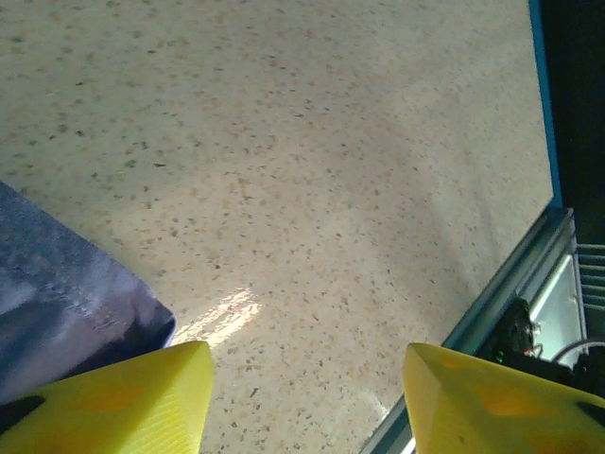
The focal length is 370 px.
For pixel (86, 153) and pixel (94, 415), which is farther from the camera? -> Pixel (86, 153)
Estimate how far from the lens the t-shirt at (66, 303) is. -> 135 mm
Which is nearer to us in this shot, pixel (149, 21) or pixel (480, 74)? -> Pixel (149, 21)
